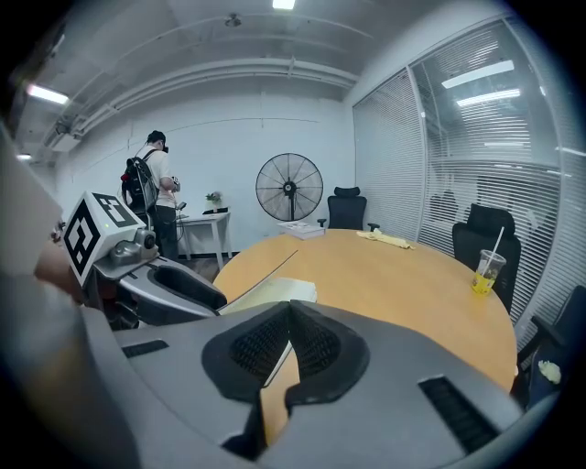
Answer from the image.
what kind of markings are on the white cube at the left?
black and white square marker patterns

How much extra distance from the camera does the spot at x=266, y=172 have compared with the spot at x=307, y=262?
3.4 ft

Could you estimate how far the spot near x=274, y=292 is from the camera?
1.0 ft

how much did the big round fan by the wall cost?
i can't tell the fan's price from a photo.

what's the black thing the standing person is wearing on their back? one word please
backpack

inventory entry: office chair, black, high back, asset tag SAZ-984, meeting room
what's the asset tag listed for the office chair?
SAZ-984

